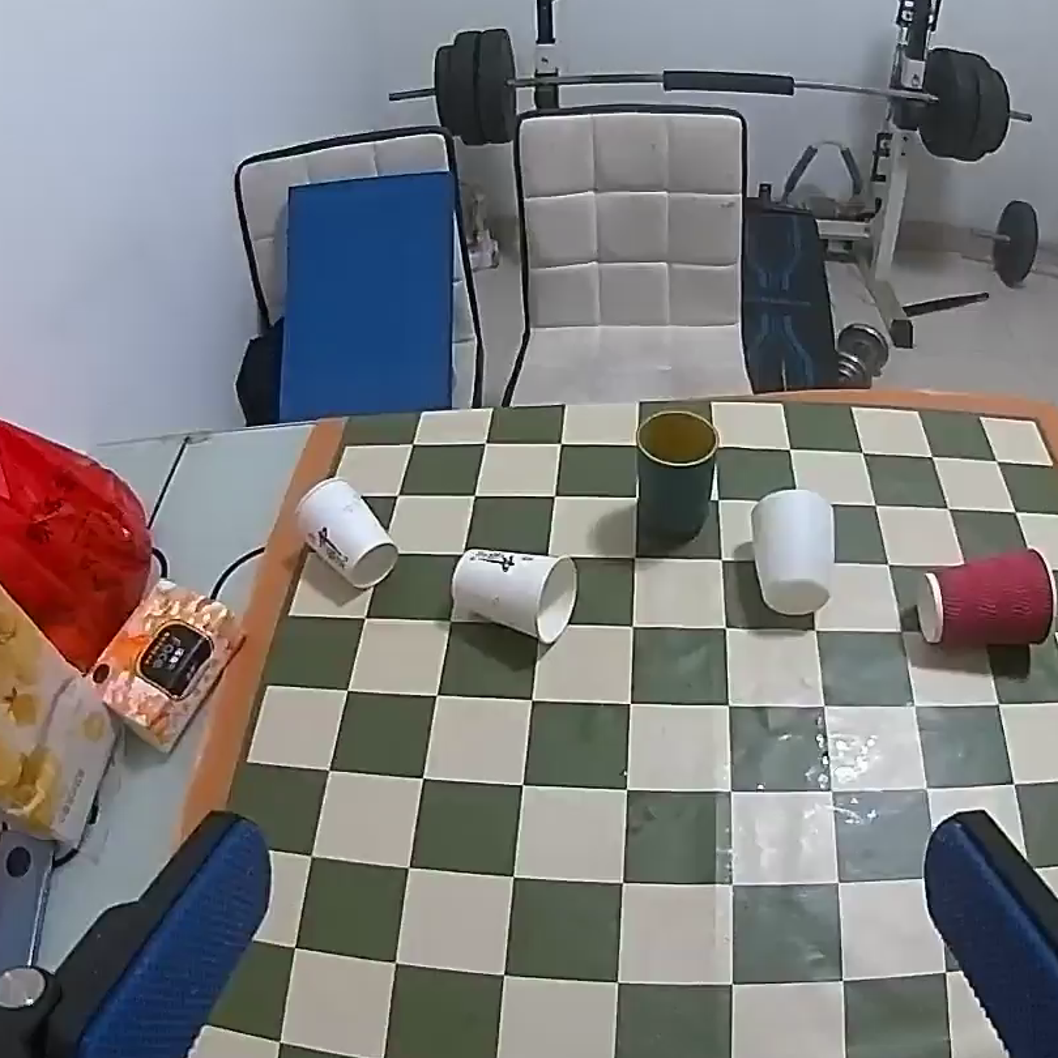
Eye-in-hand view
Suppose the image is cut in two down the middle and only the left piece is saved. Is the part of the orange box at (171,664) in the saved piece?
yes
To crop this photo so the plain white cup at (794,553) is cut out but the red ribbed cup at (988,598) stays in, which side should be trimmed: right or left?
left
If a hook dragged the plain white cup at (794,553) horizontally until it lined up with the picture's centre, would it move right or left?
left
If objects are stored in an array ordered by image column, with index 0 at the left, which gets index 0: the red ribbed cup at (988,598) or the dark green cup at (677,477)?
the dark green cup
